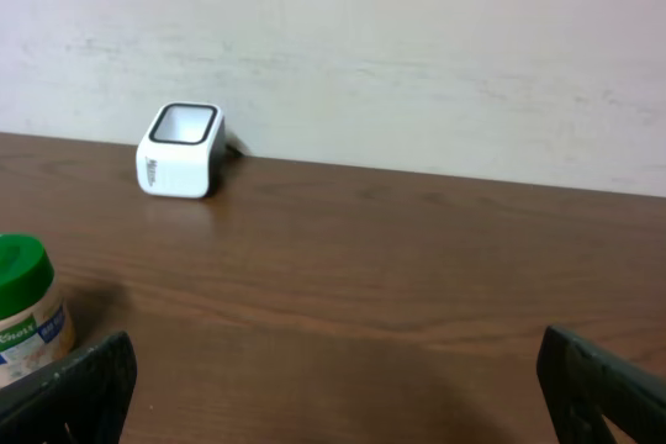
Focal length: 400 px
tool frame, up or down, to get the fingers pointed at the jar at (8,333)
down
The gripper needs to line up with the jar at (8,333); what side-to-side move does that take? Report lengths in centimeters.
19.2 cm to the left
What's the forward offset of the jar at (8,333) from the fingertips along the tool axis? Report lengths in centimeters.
about 11.2 cm
